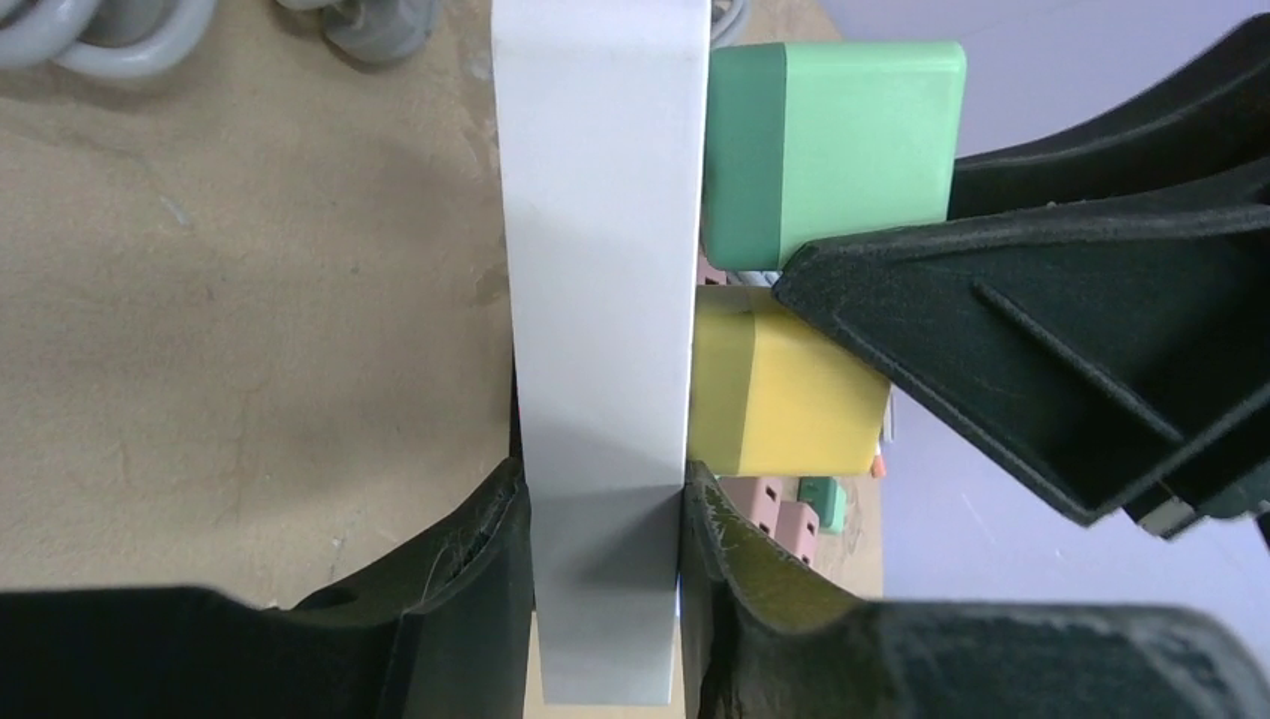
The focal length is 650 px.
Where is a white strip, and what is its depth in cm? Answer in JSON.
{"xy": [596, 60], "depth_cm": 9.0}
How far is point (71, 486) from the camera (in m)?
0.155
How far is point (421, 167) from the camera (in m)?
0.243
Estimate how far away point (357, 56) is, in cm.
22.0
